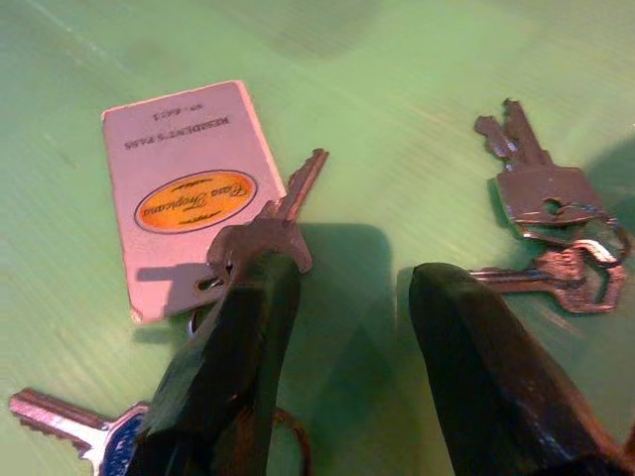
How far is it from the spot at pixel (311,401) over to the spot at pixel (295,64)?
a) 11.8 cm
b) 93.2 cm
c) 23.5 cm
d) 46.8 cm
a)

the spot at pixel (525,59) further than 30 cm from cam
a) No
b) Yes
a)

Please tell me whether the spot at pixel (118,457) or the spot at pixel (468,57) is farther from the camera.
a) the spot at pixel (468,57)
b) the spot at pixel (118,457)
a)

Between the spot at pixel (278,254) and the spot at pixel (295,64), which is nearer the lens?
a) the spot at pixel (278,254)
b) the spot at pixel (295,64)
a)

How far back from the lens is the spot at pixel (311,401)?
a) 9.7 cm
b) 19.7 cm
a)

